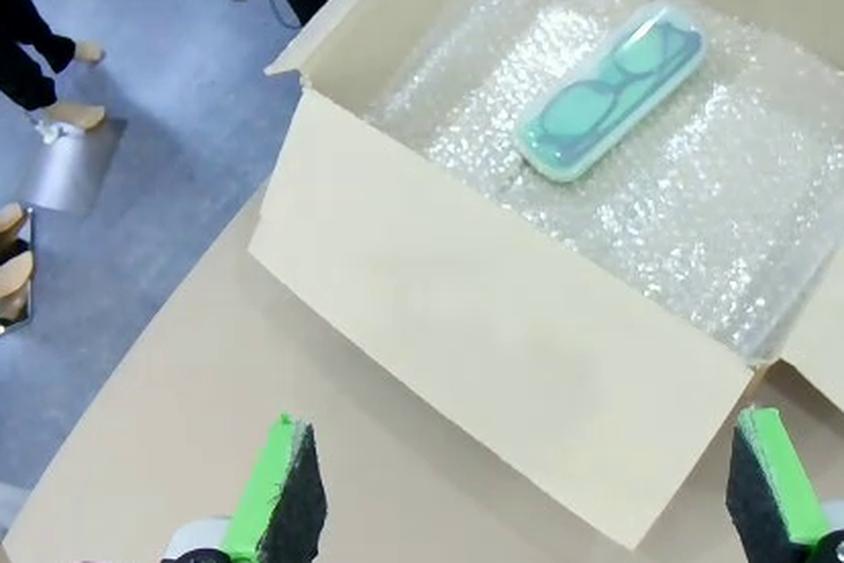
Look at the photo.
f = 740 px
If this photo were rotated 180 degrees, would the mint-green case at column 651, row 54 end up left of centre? Yes.
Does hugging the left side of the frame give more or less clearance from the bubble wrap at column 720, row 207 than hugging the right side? More.
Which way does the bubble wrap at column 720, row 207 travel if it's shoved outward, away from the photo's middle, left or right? Right.
